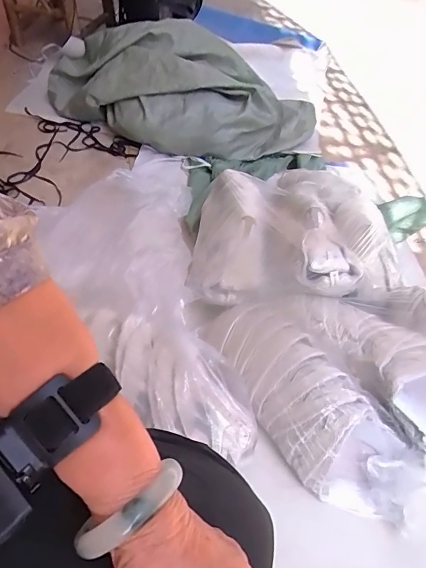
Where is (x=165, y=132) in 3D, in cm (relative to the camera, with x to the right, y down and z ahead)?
(-13.5, -43.1, 116.2)

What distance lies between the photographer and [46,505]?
0.249 metres

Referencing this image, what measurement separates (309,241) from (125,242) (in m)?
0.351

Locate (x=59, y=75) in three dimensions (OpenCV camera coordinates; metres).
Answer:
(-0.484, -0.656, 1.282)

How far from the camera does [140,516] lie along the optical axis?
0.206 meters

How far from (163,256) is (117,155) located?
0.581 m

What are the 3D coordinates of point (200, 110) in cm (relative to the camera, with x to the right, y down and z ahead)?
(-3.2, -46.5, 109.4)

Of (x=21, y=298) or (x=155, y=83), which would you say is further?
(x=155, y=83)

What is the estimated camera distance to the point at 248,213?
847 mm

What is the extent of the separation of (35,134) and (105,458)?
1.278m

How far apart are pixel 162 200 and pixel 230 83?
1.730ft

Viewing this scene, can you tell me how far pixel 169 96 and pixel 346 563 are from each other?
1.115m

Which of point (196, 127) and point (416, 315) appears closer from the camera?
point (416, 315)

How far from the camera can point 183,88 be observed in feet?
3.645

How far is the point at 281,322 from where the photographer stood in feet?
2.469

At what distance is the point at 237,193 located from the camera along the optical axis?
0.888 meters

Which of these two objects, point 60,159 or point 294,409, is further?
point 60,159

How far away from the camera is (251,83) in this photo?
4.155ft

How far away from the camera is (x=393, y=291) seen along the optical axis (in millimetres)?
859

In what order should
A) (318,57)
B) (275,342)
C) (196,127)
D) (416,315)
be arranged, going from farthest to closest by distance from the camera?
(318,57) → (196,127) → (416,315) → (275,342)

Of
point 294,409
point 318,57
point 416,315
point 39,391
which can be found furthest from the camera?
point 318,57

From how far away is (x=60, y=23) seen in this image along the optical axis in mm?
1486

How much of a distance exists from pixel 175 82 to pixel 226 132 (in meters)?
0.190
